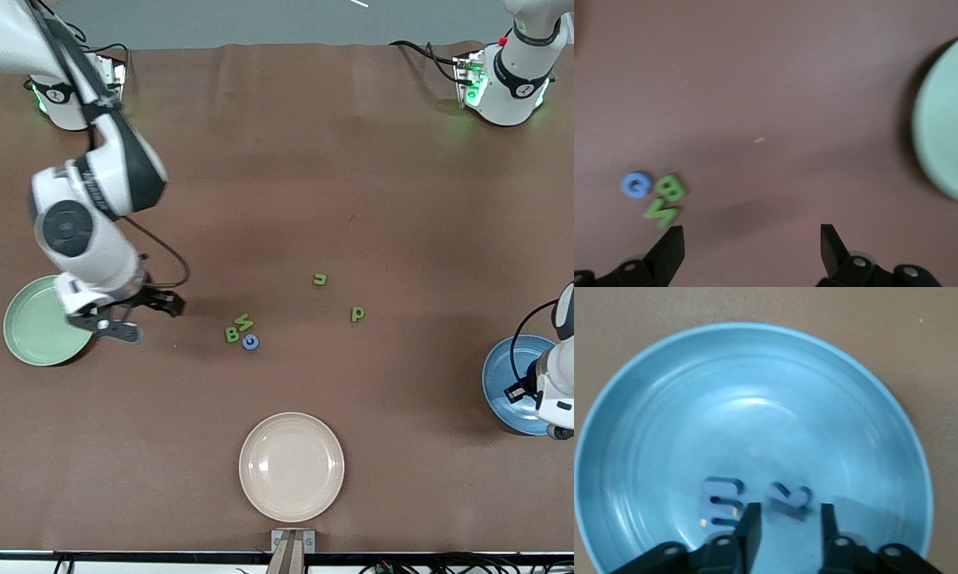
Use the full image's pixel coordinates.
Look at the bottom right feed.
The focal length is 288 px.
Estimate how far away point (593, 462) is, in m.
0.164
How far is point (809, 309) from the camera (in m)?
0.163
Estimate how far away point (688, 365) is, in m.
0.157
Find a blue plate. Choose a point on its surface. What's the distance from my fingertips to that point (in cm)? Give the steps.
Where the fingertips would meet: at (789, 529), depth ≈ 16.4 cm
Blue plate: at (790, 529), depth ≈ 17.9 cm
Ahead = object depth − fingertip depth = 17.9 − 16.4 = 1.5 cm
Right of the fingertips ≈ -0.1 cm
Down from the fingertips ≈ 0.5 cm
Total distance = √(ahead² + right² + down²) = √(1.5² + (-0.1)² + 0.5²) = 1.6 cm
